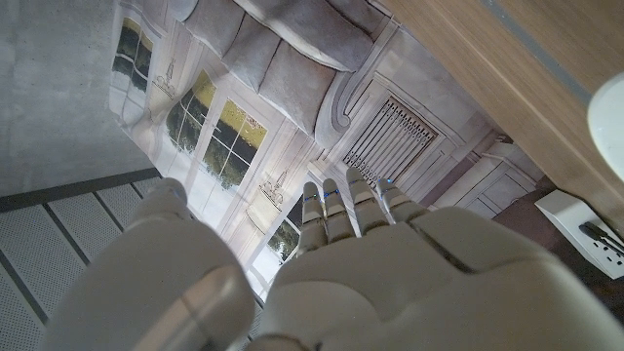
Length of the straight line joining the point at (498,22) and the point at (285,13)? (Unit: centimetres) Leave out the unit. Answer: 47.1
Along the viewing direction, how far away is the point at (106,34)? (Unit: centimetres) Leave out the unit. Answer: 88.5
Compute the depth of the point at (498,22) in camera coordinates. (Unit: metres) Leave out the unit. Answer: 0.243
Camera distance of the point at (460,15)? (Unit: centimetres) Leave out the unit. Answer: 29.0
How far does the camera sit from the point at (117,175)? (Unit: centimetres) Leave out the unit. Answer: 149.6
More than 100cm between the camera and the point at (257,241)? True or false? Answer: False
